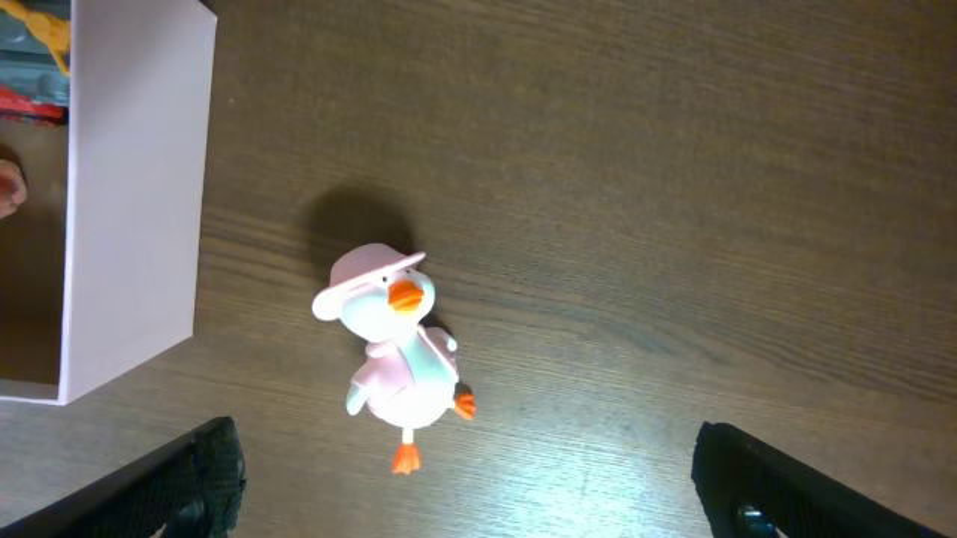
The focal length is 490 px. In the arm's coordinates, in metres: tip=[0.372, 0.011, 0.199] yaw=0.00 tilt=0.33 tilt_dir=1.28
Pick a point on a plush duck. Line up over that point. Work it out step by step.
Plush duck: pixel (377, 296)
Going straight down, the gripper lands at: (442, 287)
Offset right in the picture ≈ -0.035 m
Offset up in the picture ≈ 0.003 m
Picture right, in the arm's axes = (cos(yaw), sin(yaw)) = (cos(0.00), sin(0.00)) = (1.000, 0.000)
Picture up, in the arm's axes = (-sin(yaw), cos(yaw)) = (0.000, 1.000)
Move = offset right · picture right + offset up · picture up = -0.035 · (1.000, 0.000) + 0.003 · (0.000, 1.000) = (-0.035, 0.003) m
New position = tip + move = (0.372, 0.011) + (-0.035, 0.003) = (0.337, 0.014) m
Length of the move = √((-0.035)² + 0.003²) = 0.035 m
Lined up already (within 0.02 m)? 0.035 ≥ 0.02, so no
